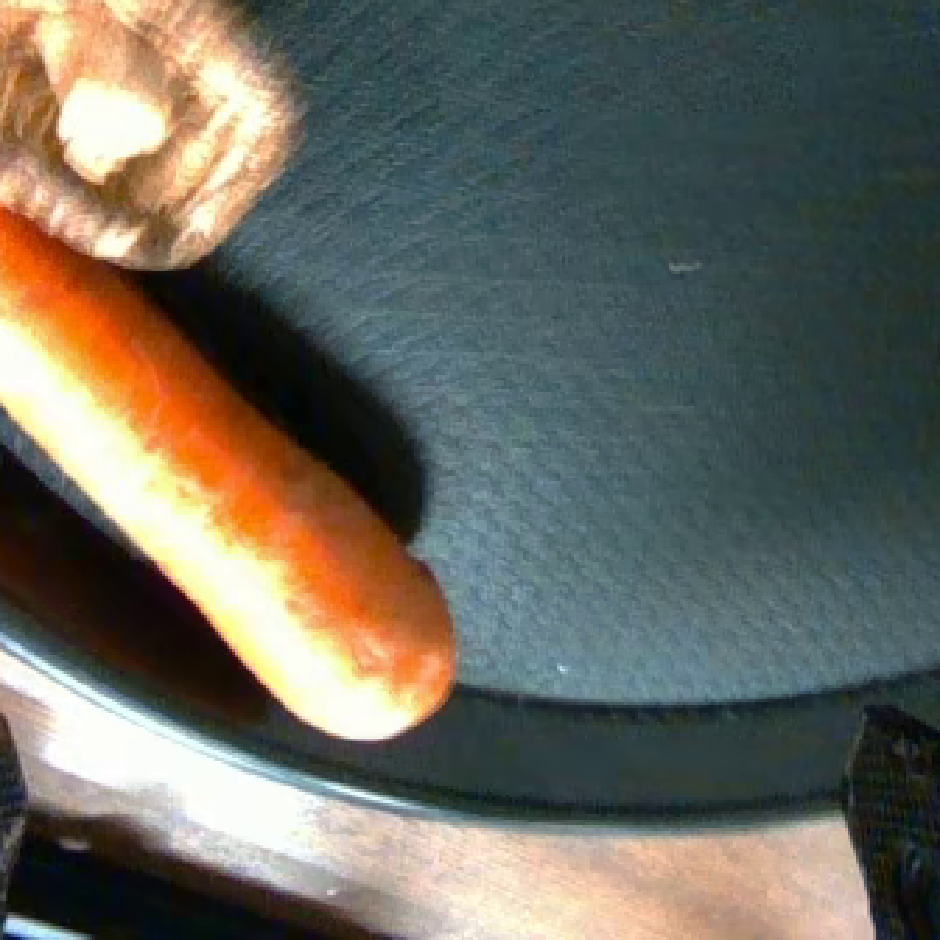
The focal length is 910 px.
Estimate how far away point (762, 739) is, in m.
0.21
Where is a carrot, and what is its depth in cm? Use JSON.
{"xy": [306, 580], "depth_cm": 13.4}
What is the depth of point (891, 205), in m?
0.14
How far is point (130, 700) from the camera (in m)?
0.17
